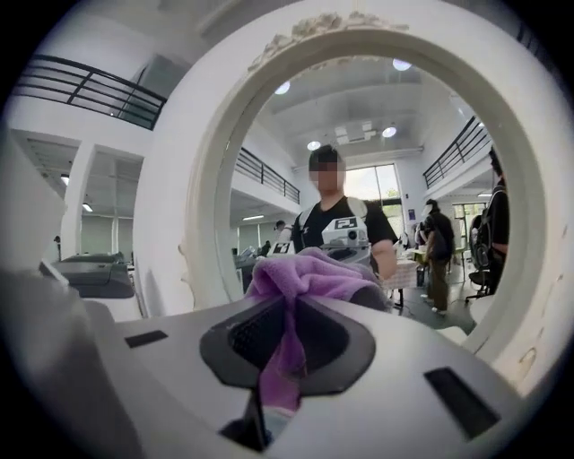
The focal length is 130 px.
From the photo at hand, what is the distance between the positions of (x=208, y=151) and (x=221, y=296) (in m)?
0.236

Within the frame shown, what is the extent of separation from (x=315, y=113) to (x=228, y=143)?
5.266 m

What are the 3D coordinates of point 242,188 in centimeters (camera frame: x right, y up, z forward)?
(-113.3, 95.3, 309.7)

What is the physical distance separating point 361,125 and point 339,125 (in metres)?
0.852

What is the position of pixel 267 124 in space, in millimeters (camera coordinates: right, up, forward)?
(-758, 3584, 3970)

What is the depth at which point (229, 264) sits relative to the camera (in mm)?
218

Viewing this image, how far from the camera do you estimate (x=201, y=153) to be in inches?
7.65

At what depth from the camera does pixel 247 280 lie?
85.8cm

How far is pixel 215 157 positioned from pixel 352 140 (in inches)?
242.62

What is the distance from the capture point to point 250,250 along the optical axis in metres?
1.191

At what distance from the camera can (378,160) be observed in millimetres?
5015

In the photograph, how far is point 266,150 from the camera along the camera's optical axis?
13.885ft

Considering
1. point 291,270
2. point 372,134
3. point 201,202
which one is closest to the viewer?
point 291,270

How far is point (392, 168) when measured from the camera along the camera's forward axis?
4.971m

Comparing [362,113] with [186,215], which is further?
[362,113]

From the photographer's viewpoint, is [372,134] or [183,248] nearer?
[183,248]

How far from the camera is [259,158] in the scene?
152.03 inches
